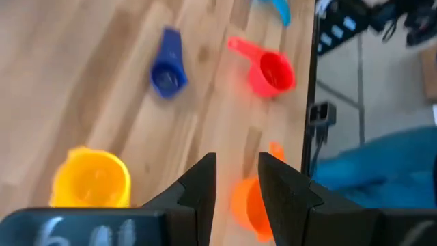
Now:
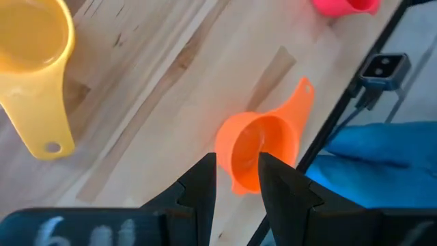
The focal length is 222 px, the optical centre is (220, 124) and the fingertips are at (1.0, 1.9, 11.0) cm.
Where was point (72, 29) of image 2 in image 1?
[128, 175]
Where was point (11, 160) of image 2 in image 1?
out of view
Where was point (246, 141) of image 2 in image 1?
[253, 202]
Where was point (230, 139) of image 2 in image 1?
[241, 203]
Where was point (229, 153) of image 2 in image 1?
[246, 214]
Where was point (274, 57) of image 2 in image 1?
[247, 136]
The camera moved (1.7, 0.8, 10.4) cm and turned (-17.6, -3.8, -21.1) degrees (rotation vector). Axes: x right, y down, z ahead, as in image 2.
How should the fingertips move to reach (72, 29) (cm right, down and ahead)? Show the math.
In image 1: (128, 175)
Lens distortion: small
Corrected for the turn = (128, 175) rotated by (17.6, 3.8, 21.1) degrees = (145, 74)
Shift in x = 145 - 72 = 73 px
Pixels from centre = 145 - 220 = -75 px
Depth = (focal length * move right - pixels from centre * move ahead) / shift = (222 * 1.7 - (-75) * 10.4) / 73 = (377.4 - (-780)) / 73 = 1157.4 / 73 = 15.9 cm
Right of the camera ~ -10.7 cm
Down from the camera ~ -7.0 cm
Offset = (right, down, depth) - fingertips = (-10.7, -7.0, 15.9) - (1.0, 1.9, 11.0) = (-11.7, -8.9, 4.9) cm
Between the fingers? no
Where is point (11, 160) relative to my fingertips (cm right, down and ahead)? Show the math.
In image 1: out of view, so can't triangulate
Depth by eye ~ 18.9 cm
Right of the camera ~ -18.0 cm
Down from the camera ~ 3.0 cm
Offset = (right, down, depth) - fingertips = (-18.0, 3.0, 18.9) - (1.0, 1.9, 11.0) = (-19.0, 1.1, 7.9) cm
Between the fingers? no
